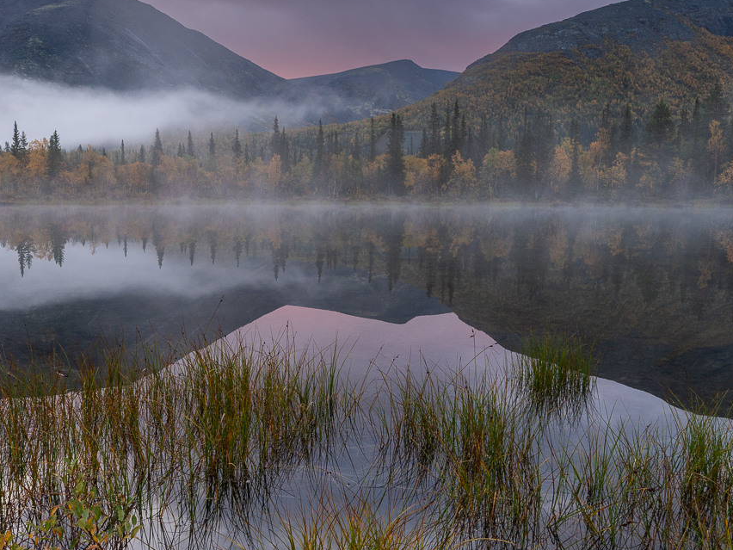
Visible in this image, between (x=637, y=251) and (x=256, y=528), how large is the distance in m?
33.8

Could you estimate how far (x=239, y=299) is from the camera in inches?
801

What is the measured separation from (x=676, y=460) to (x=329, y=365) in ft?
18.9

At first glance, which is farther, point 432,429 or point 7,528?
point 432,429

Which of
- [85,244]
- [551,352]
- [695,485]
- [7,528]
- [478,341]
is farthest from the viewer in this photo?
[85,244]

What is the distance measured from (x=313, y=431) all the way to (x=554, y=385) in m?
4.05

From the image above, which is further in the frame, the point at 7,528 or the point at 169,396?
the point at 169,396

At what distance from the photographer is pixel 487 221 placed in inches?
2713

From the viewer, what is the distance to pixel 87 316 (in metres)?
16.4

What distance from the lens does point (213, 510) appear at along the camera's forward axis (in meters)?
6.01

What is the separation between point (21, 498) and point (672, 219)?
254 feet

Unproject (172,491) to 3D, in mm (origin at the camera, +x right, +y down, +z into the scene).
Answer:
(-2002, 2202, 6174)

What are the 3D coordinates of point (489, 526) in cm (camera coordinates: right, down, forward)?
(107, 230, 583)

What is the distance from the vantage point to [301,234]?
161 ft

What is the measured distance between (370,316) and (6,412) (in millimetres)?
11598

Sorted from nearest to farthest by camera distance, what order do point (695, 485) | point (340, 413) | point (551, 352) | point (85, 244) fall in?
point (695, 485) < point (340, 413) < point (551, 352) < point (85, 244)

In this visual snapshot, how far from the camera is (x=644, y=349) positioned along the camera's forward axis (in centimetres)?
1449

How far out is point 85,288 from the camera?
2106 centimetres

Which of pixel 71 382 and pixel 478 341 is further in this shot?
pixel 478 341

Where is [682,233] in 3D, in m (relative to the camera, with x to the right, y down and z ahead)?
(23.31, -2.87, 51.31)

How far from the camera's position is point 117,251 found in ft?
113

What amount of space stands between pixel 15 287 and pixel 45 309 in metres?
5.02

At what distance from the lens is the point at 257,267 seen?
28.7 metres
